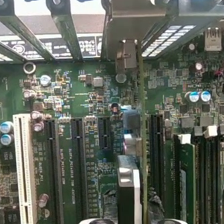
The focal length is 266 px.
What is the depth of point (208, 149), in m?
0.213
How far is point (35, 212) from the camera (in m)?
0.202
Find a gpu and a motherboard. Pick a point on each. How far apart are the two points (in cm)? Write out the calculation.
Gpu: at (128, 213), depth ≈ 13.3 cm
Motherboard: at (71, 133), depth ≈ 20.7 cm
Offset in the image plane ≈ 5.6 cm
Depth offset = 20.7 - 13.3 = 7.4 cm
Distance = √(offset in the image plane² + depth offset²) = √(5.6² + 7.4²) = 9.3 cm
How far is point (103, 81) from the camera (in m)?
0.208
